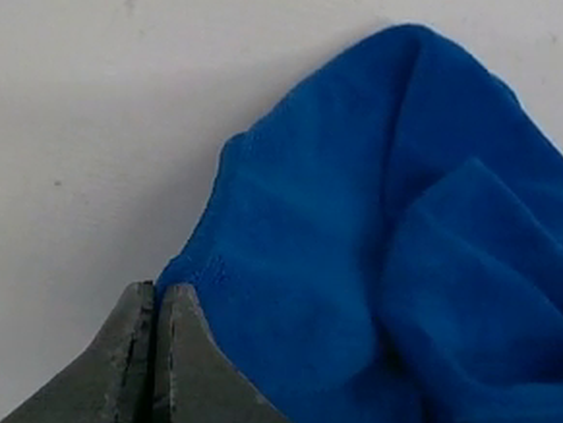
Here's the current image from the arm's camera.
Query: Please report the distance between the lens and the spot at (420, 213). [m] No need to be exact.
Result: 0.32
Query: What's the distance to the spot at (399, 28) from the camera position? [m] No need to be exact.
Result: 0.36
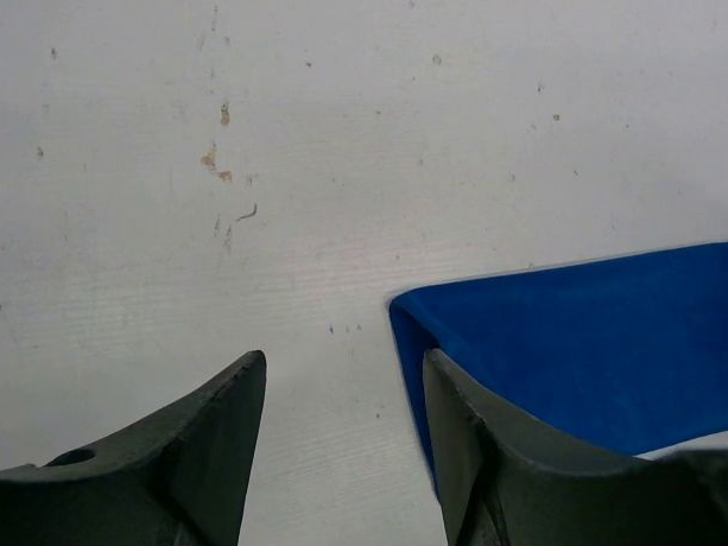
Query: Please report the distance between the lens and the spot at (92, 140). [m] No need to be exact.
Result: 0.28
Query: What's the distance to the spot at (329, 306) from the camera position? [m] No need to be exact.
Result: 0.30
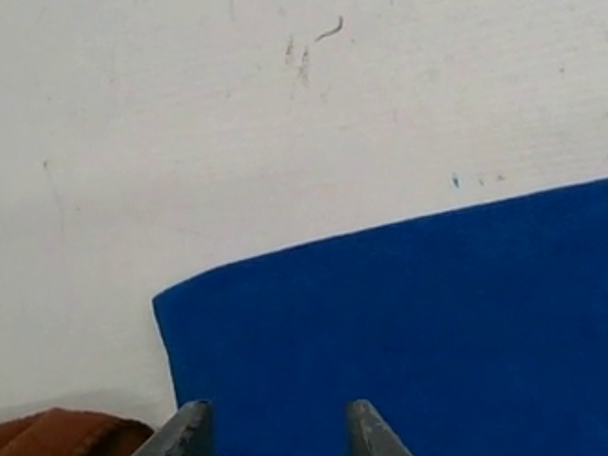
Query: Please report the distance between the lens and the spot at (189, 325). [m] No need to be exact.
Result: 0.30
Query: What's the distance to the spot at (603, 10) from the camera position? [m] No need to be exact.
Result: 0.31
